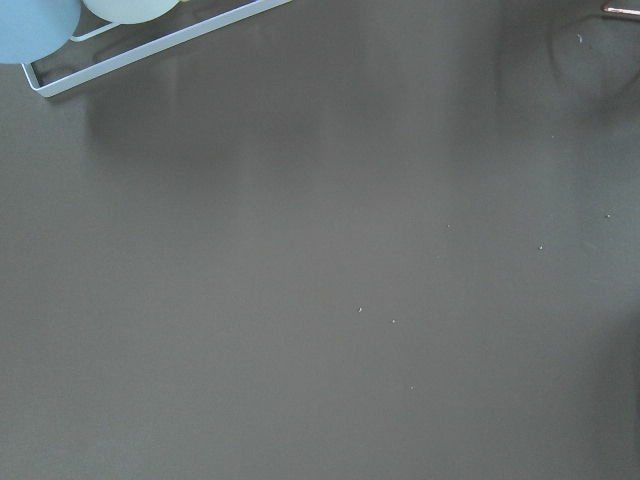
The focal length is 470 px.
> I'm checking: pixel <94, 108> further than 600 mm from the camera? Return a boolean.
False
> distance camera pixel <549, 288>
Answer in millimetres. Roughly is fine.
About 363 mm.
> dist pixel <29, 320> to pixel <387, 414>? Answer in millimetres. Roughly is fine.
About 277 mm.
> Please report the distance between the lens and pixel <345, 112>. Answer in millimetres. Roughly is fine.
About 368 mm.
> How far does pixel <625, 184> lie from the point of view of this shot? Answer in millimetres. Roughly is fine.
About 371 mm.
